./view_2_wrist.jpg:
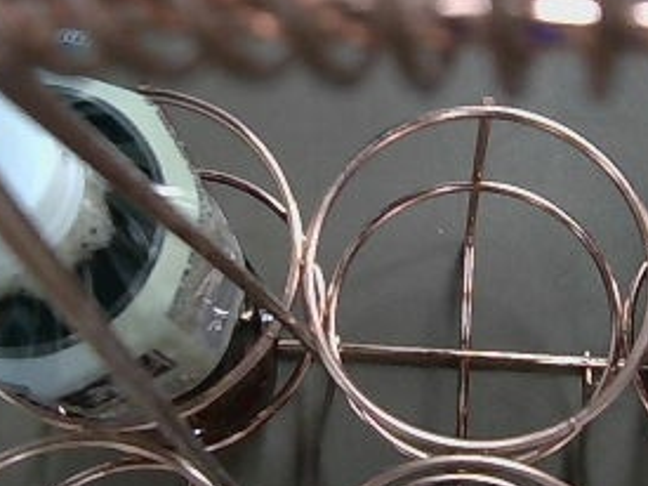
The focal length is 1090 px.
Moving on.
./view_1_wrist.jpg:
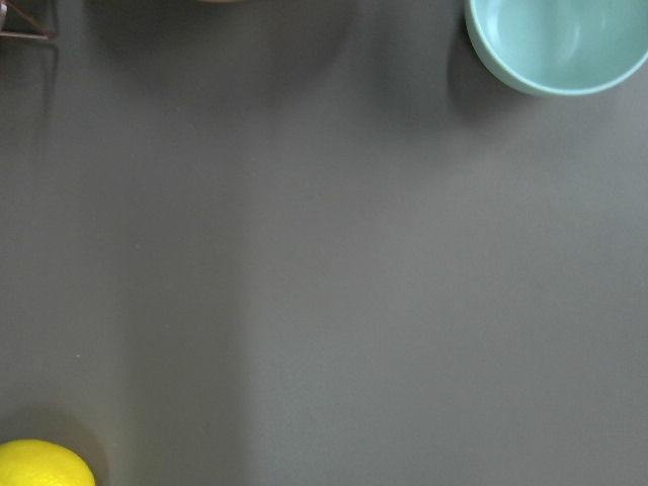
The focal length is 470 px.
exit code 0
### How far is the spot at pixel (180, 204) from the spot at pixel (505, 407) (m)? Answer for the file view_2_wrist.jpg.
0.190

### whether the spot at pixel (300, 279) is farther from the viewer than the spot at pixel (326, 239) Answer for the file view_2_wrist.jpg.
No

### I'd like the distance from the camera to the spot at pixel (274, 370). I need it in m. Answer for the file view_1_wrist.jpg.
0.358

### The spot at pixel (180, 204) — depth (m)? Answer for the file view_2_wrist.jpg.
0.205

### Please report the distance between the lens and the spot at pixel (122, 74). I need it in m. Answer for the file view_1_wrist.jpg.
0.346

